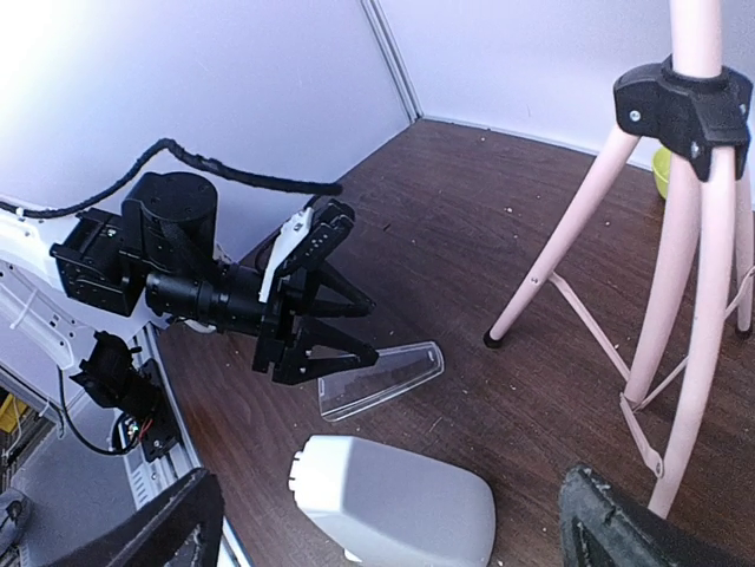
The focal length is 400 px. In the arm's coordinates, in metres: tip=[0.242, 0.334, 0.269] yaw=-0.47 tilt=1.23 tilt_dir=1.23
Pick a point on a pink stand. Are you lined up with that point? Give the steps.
Pink stand: pixel (711, 209)
Where the gripper would land if lowered straight down: (500, 561)
Gap right in the picture: about 0.121 m
Gap up in the picture: about 0.064 m
Picture right, in the arm's axes = (cos(yaw), sin(yaw)) = (cos(-0.47), sin(-0.47)) = (0.892, -0.453)
Picture up, in the arm's axes = (-sin(yaw), cos(yaw)) = (0.453, 0.892)
Move = gap right * picture right + gap up * picture up = 0.121 * (0.892, -0.453) + 0.064 * (0.453, 0.892) = (0.137, 0.002) m
Goal = tip + move = (0.242, 0.334) + (0.137, 0.002) = (0.379, 0.336) m
Length of the move = sqrt(0.137^2 + 0.002^2) = 0.137 m
Lined up (within 0.02 m)? 0.137 >= 0.02, so no
